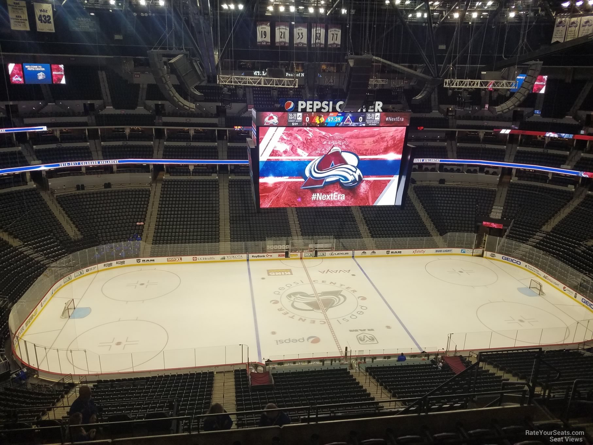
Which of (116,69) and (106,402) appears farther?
(116,69)

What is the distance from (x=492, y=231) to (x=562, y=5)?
14.8m

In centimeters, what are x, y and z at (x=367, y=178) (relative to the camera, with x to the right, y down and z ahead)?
(384, -238, 2305)

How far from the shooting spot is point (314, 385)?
45.2 ft

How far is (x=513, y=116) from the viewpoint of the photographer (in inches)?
1453

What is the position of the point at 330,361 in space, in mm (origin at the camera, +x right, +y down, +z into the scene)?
(1321, 5413, 16688)

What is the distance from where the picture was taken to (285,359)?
1650 centimetres

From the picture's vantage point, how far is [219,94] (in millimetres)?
36812

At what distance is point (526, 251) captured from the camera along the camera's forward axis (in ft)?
88.6

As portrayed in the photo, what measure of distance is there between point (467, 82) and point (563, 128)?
53.2ft

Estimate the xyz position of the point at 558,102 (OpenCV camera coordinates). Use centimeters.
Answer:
(2186, -1001, 3566)

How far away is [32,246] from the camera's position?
23984mm

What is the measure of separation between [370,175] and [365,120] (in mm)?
3138

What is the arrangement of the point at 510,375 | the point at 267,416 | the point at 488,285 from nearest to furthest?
the point at 267,416, the point at 510,375, the point at 488,285

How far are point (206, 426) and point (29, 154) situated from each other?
30.3 meters

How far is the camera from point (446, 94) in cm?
3912

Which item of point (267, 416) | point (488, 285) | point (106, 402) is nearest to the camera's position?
point (267, 416)

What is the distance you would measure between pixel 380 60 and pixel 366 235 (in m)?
13.2

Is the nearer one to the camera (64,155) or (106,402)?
(106,402)

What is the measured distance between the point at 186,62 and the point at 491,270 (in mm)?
21278

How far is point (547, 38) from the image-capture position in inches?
1236

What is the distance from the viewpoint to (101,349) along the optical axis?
1720 centimetres

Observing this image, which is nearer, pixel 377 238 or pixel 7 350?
pixel 7 350
